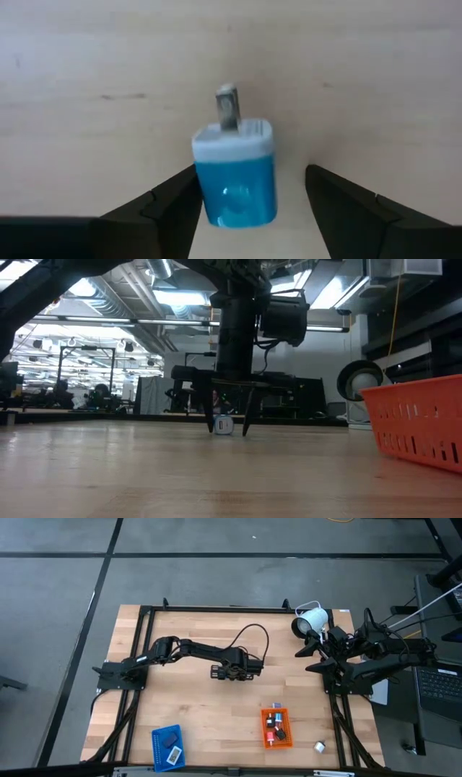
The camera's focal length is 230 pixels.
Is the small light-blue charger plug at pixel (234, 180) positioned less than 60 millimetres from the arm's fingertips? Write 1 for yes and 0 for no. 1
